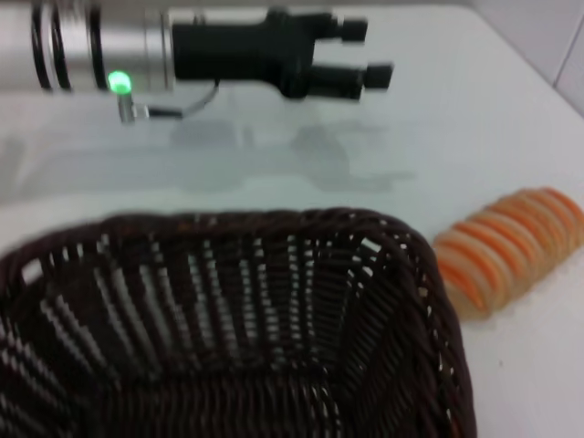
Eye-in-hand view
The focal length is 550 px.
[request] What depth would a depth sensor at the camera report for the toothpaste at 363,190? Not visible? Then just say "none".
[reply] none
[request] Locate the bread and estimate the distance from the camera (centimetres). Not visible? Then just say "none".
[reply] 506,245, 36.8 centimeters
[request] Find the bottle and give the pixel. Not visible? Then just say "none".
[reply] none
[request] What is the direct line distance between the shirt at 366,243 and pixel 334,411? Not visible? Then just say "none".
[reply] none
